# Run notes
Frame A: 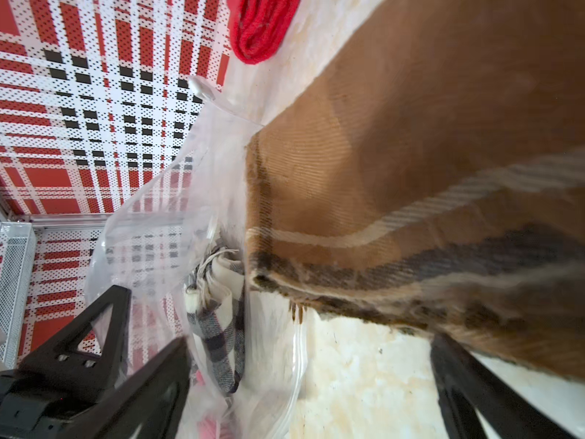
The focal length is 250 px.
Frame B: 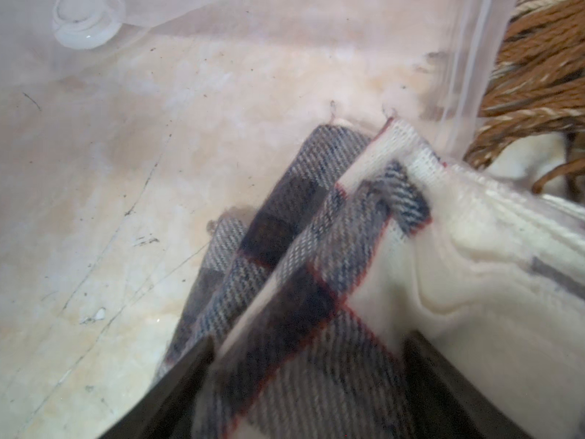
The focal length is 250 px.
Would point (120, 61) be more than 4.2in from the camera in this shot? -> Yes.
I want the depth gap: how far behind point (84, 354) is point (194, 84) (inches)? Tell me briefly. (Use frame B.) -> From the viewpoint, point (194, 84) is farther than point (84, 354) by approximately 1.3in.
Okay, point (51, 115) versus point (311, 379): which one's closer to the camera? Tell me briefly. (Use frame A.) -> Comparing how far point (51, 115) and point (311, 379) are from the camera, the nearer is point (311, 379).
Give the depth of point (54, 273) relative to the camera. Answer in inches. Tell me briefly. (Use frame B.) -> Along the camera's viewing axis, point (54, 273) is 6.4in out.
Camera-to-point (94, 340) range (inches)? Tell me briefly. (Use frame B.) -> Point (94, 340) lies at roughly 5.9in from the camera.
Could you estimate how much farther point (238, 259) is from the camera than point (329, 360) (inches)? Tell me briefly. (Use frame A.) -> The extra depth of point (238, 259) over point (329, 360) is 8.9in.
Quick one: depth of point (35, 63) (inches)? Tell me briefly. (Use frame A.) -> Measured from the camera, point (35, 63) is 18.1in away.
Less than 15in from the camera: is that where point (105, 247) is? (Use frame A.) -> Yes.
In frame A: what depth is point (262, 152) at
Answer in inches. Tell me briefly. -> Measured from the camera, point (262, 152) is 7.7in away.
